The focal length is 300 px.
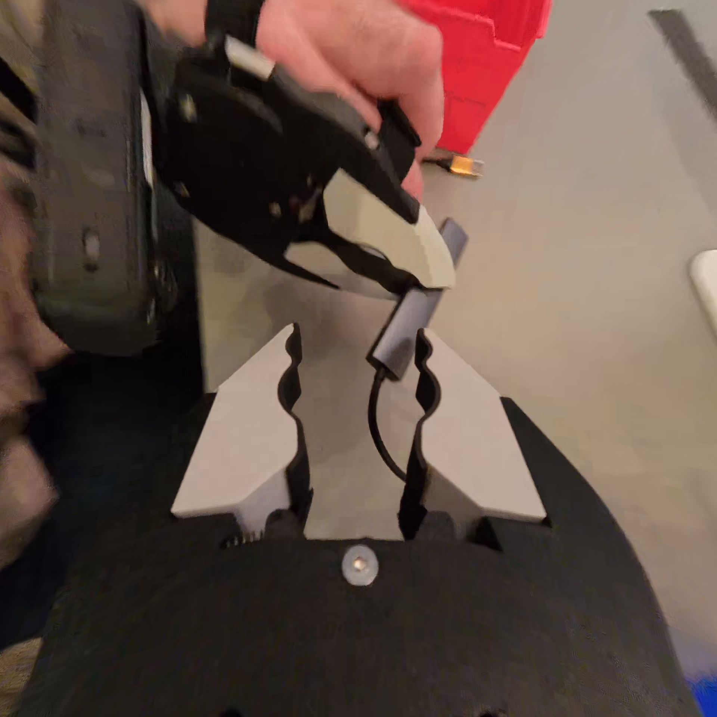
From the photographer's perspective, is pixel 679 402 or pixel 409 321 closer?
pixel 409 321

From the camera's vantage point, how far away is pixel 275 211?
0.136m

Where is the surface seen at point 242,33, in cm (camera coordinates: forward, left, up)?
(10.4, 4.0, 11.3)

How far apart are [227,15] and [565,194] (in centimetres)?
32.7

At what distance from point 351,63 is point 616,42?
19.46 inches

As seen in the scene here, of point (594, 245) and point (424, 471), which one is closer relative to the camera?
point (424, 471)

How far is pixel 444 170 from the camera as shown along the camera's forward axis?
302 mm

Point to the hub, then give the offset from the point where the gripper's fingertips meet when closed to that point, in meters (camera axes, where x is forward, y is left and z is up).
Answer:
[403, 329], offset (0.006, -0.023, 0.000)

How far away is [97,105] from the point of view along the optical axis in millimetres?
86

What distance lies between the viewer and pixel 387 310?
0.259 meters

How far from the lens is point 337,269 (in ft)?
0.555

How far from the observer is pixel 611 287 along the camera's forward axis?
27.9 centimetres

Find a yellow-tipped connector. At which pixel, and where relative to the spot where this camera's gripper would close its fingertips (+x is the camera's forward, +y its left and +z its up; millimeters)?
[461,165], offset (143, -101, 174)

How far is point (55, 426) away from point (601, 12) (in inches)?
29.81

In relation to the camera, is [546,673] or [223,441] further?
[223,441]

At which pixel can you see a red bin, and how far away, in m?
(485, 70), 0.231 m

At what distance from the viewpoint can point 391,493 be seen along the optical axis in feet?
0.725

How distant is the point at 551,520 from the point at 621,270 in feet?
1.075

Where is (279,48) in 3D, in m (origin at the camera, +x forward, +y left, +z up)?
(0.106, 0.028, 0.109)

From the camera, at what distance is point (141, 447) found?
0.261 m
